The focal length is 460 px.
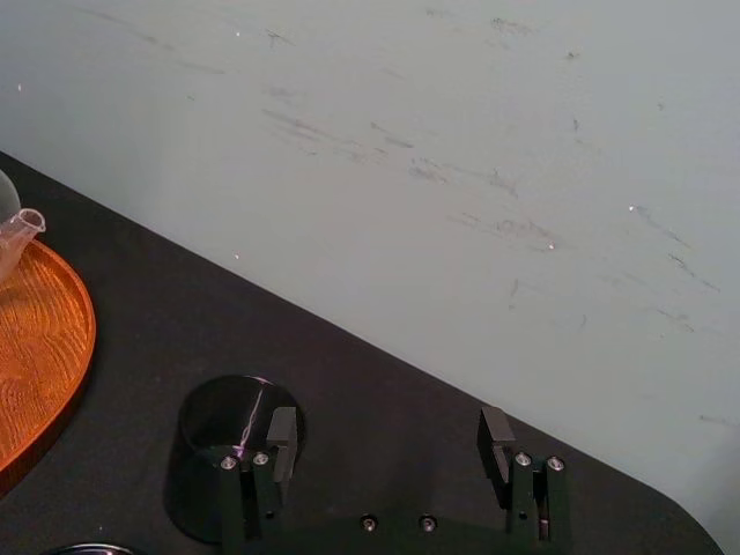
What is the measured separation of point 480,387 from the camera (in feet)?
1.433

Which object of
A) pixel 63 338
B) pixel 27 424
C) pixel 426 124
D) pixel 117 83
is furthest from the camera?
pixel 117 83

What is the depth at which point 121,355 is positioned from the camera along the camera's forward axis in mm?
319

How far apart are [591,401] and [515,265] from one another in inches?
5.74

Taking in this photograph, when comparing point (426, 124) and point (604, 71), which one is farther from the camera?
point (426, 124)

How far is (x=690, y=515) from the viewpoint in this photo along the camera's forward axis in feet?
1.376

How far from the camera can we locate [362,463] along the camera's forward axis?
0.315 m

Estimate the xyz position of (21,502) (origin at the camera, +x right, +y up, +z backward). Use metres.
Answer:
(-0.170, -0.105, -0.219)

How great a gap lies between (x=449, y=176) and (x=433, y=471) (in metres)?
0.231

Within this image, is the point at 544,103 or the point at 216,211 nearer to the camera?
the point at 544,103

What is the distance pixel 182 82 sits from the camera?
1.381 ft

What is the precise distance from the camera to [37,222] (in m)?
0.268

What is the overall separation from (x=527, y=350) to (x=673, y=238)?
14.6cm

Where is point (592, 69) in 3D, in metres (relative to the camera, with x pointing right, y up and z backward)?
(0.156, 0.152, -0.319)

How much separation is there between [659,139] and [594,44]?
81mm

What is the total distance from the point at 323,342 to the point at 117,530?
0.734 ft

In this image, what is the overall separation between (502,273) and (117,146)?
40.6 centimetres

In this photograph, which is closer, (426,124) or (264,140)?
(426,124)

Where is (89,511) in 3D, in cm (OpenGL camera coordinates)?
(-14.1, -11.4, -22.5)

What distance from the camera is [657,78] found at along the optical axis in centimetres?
30.9

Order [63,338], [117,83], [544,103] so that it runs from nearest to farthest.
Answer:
[63,338] < [544,103] < [117,83]

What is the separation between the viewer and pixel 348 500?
285 millimetres

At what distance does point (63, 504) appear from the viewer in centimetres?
22.4
